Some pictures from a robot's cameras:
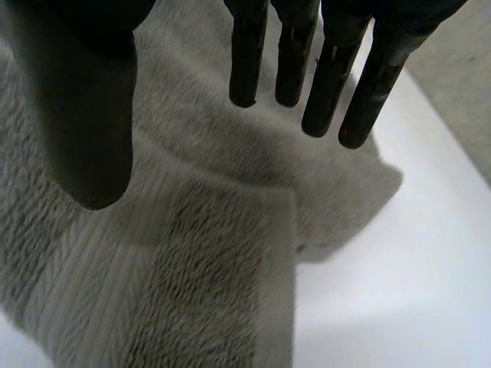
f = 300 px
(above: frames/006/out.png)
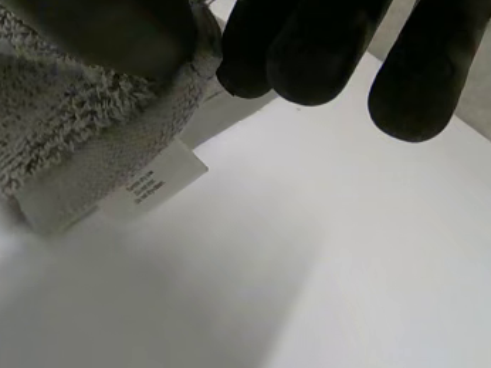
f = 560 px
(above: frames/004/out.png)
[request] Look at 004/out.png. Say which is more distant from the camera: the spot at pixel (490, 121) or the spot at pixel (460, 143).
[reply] The spot at pixel (490, 121) is the more distant one.
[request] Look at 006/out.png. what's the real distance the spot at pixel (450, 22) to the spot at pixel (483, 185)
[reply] approx 34.0 centimeters
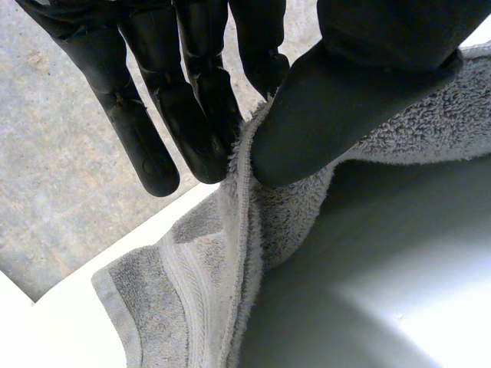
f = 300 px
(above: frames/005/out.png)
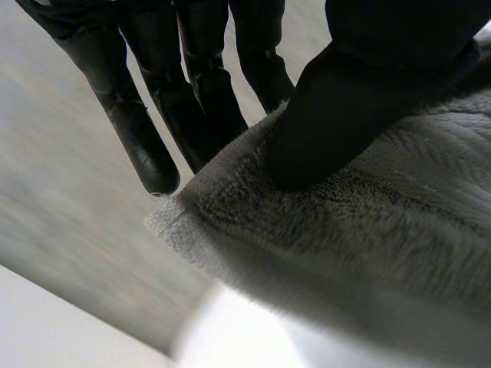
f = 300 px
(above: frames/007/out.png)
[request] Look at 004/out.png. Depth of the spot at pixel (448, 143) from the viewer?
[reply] Depth: 53.6 centimeters.
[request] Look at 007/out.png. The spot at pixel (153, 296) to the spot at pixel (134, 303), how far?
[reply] Somewhere around 3.6 centimeters.
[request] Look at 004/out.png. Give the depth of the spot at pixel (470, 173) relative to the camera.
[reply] It's about 50.2 centimeters away.
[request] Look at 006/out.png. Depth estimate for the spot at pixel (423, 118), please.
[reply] About 57.3 centimeters.
